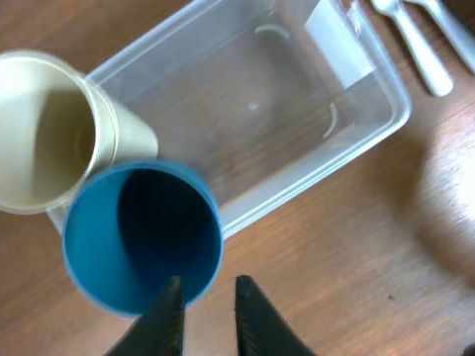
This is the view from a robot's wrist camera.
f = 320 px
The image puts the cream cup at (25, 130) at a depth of 8.7 inches.
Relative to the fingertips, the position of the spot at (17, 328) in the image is lower.
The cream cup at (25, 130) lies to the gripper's left.
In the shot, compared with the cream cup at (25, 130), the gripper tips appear lower.
